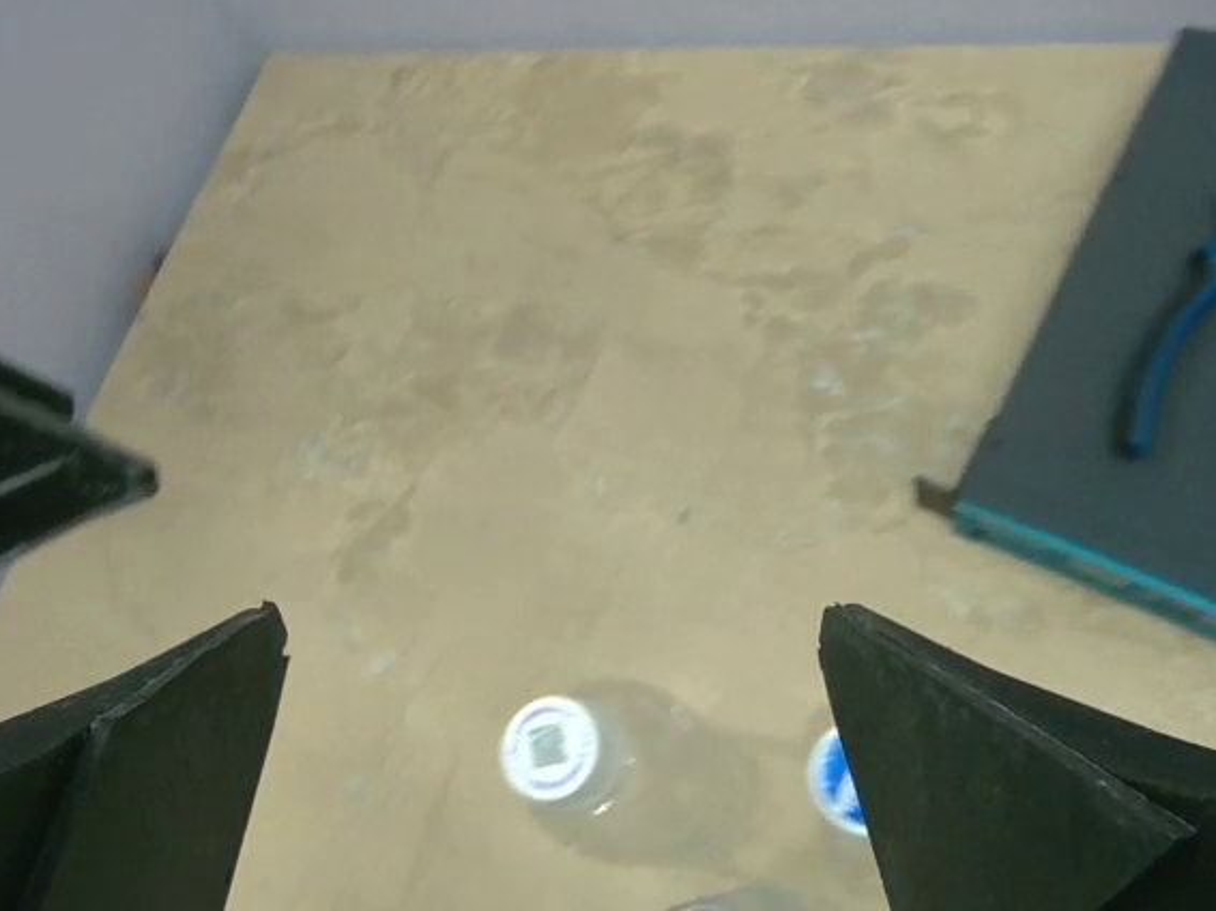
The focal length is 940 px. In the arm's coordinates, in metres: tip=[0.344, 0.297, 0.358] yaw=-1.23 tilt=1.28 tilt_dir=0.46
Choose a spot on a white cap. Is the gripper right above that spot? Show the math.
White cap: at (553, 733)
Spot straight below the gripper: (819, 830)
Offset right in the image ≈ -0.049 m
Offset up in the image ≈ 0.010 m
Image right, in the arm's axes = (cos(yaw), sin(yaw)) = (cos(-1.23), sin(-1.23)) = (0.334, -0.942)
Image up, in the arm's axes = (-sin(yaw), cos(yaw)) = (0.942, 0.334)
Move = offset right · image right + offset up · image up = -0.049 · (0.334, -0.942) + 0.010 · (0.942, 0.334) = (-0.007, 0.049) m
Goal = tip + move = (0.344, 0.297) + (-0.007, 0.049) = (0.337, 0.346) m
Distance to move = √((-0.007)² + 0.049²) = 0.049 m
Lined up (within 0.02 m)? 0.049 ≥ 0.02, so no
